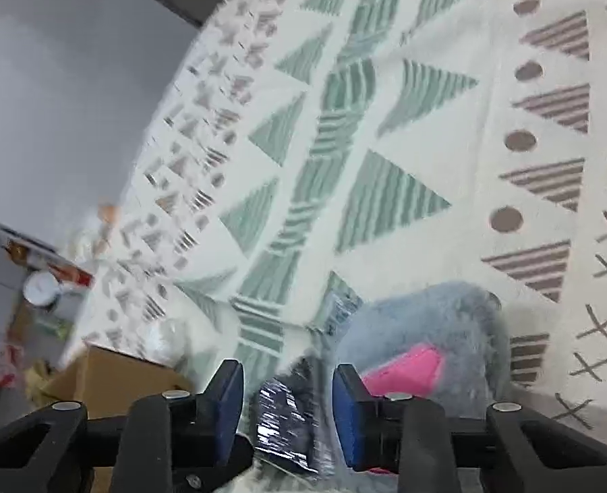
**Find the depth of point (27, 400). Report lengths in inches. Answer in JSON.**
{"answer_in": 79.3}

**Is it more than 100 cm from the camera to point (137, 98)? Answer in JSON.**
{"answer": true}

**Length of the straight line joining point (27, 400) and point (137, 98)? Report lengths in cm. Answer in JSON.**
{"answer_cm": 148.3}

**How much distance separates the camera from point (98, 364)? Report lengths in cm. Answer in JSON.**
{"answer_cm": 34.4}

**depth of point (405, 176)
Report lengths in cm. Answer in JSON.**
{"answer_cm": 29.2}

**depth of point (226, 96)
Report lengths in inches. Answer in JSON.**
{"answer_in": 21.6}

